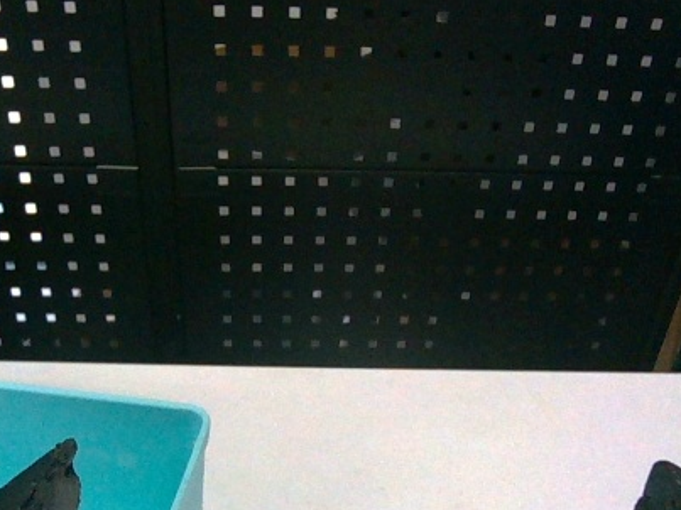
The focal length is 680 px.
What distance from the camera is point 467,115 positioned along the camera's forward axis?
2.446 feet

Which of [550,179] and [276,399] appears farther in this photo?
[550,179]

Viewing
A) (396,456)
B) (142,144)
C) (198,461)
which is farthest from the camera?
(142,144)

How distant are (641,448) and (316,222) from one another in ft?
1.376

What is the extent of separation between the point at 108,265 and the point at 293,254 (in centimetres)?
21.6

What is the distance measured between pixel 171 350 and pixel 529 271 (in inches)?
17.70

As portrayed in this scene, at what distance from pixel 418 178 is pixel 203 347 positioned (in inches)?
13.05

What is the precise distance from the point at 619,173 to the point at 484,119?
0.573 ft

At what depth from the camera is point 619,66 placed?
74.4cm

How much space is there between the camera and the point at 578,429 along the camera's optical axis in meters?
0.497

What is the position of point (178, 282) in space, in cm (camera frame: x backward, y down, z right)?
(-79.4, 3.4, -19.3)

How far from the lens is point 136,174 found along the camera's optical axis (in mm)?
733

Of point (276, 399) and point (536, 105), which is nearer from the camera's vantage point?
point (276, 399)

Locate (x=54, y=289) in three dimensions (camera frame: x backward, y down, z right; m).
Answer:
(-0.787, 0.041, -0.341)

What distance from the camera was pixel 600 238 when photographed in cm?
82.4

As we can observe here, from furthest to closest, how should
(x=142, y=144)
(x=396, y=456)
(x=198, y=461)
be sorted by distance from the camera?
(x=142, y=144), (x=396, y=456), (x=198, y=461)

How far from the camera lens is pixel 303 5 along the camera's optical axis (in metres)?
0.677

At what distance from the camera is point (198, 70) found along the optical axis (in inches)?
27.22

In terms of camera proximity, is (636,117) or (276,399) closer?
(276,399)

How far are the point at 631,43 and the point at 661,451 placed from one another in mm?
443

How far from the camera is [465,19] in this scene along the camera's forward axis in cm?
70.3

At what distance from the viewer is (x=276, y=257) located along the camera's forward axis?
79.2 cm

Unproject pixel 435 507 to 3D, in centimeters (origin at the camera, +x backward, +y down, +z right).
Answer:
(-42.3, 16.2, 6.0)
